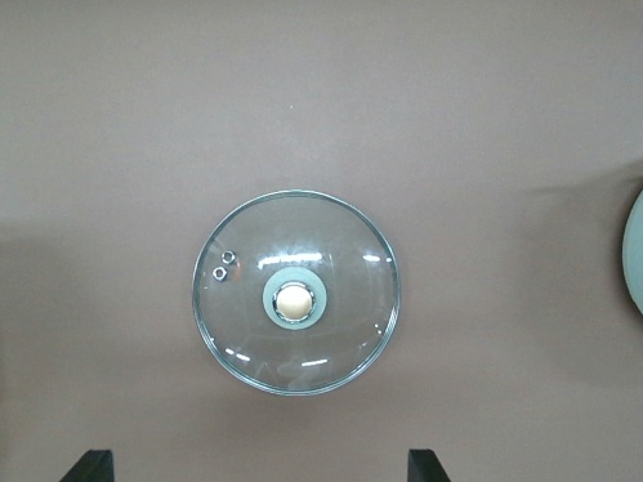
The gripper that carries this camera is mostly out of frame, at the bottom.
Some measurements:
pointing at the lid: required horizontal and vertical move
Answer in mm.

right by 13 mm, up by 22 mm

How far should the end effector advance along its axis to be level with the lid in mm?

403 mm

